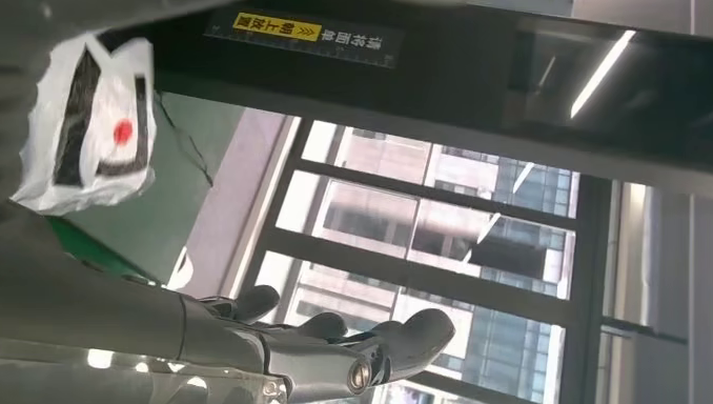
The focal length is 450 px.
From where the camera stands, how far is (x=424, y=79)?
1.306ft

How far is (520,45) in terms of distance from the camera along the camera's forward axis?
0.393m

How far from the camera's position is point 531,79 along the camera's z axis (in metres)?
0.380

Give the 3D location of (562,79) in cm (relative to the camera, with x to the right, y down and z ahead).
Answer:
(16.5, -9.9, 37.5)

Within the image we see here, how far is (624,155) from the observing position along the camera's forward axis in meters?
0.345

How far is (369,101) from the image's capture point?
39.9cm

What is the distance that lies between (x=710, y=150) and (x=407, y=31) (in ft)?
0.825

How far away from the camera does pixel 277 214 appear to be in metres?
2.654

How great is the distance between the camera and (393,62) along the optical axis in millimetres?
408

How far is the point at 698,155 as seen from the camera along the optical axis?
336 mm

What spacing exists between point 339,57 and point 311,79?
0.108ft

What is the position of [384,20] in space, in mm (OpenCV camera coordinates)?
(25, -169, 426)

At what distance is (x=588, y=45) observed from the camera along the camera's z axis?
0.381 metres

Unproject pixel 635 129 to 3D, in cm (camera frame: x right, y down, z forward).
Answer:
(20.8, -5.4, 35.0)
